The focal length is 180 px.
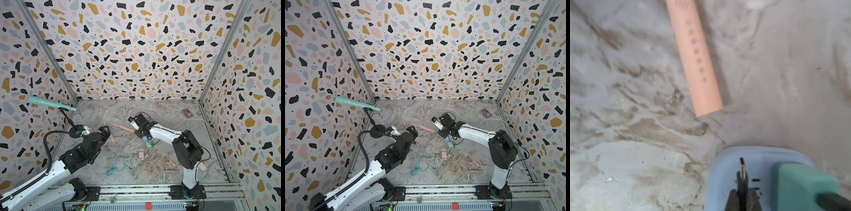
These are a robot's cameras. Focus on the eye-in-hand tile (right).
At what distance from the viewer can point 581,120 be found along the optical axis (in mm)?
158

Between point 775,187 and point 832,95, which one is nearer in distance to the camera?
point 775,187

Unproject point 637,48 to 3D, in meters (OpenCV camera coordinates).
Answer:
(-0.060, -0.046, 0.165)

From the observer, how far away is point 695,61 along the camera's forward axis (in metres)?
0.14

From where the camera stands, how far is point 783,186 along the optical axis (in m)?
0.12

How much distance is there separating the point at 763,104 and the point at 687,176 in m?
0.09

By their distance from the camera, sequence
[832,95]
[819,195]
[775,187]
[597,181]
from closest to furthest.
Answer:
[819,195]
[775,187]
[597,181]
[832,95]

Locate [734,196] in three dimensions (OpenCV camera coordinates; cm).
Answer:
(1.3, 4.2, 8.8)

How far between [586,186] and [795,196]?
153 mm

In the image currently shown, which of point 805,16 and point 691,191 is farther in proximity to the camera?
point 805,16

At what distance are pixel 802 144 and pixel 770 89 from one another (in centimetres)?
6.5

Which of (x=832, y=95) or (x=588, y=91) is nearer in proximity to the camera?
(x=588, y=91)

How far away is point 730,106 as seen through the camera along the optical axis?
0.555 feet

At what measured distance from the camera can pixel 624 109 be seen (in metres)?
0.16

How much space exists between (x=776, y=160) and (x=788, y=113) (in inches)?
2.22

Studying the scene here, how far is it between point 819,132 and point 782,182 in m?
0.09

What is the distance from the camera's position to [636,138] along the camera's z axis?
0.16 m

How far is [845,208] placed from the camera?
0.260ft

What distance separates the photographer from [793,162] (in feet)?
0.46

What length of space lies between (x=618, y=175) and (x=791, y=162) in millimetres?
139

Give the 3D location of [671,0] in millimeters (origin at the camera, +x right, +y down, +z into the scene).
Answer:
(-31, -82, 152)

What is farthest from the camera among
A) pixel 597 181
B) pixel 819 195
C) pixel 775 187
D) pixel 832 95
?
pixel 832 95

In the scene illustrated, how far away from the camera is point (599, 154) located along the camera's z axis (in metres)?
0.16
